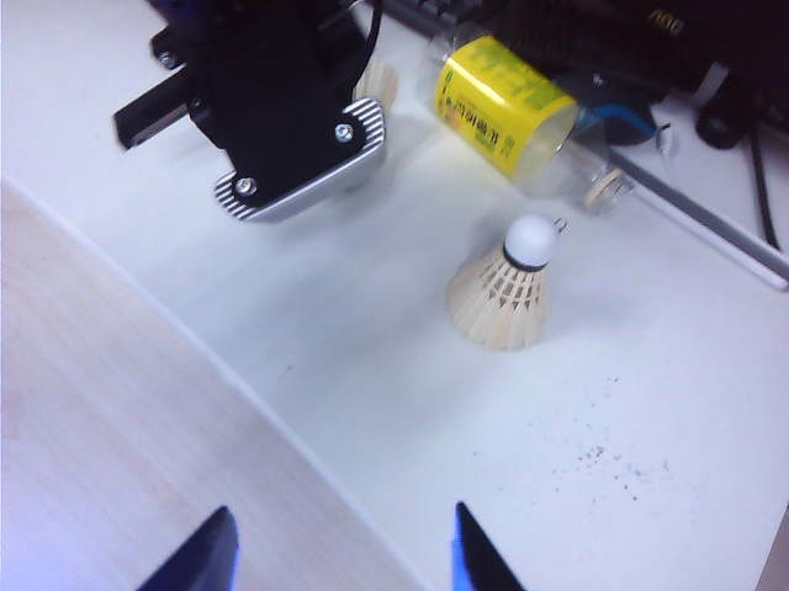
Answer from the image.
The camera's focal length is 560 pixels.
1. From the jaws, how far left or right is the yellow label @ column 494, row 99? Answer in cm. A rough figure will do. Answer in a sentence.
Seen from the wrist camera, the yellow label @ column 494, row 99 is offset from the fingertips by 6 cm to the right.
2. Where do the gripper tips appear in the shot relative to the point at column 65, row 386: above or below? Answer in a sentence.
The gripper tips appear below the point at column 65, row 386 in the shot.
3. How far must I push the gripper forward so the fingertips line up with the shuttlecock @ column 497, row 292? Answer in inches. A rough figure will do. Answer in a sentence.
Projected onto the approach axis, the distance from the fingertips to the shuttlecock @ column 497, row 292 comes to 8 in.
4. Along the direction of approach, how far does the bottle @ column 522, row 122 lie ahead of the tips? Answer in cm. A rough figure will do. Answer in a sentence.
Depth-wise, along the approach, the bottle @ column 522, row 122 lies in front of the fingers by 31 cm.
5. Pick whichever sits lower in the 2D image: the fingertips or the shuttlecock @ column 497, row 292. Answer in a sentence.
The fingertips are lower in the 2D image.
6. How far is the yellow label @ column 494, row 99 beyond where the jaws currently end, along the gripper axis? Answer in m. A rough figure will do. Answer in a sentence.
Counting only the direction the gripper points, the yellow label @ column 494, row 99 is ahead of the jaw tips by 0.33 m.
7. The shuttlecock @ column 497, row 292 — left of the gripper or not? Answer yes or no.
no
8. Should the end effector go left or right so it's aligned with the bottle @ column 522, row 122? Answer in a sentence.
From the hand's current position, the bottle @ column 522, row 122 is to the right.
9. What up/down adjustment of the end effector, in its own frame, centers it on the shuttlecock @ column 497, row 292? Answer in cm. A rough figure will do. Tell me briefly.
It's 8 cm down in the gripper's frame.
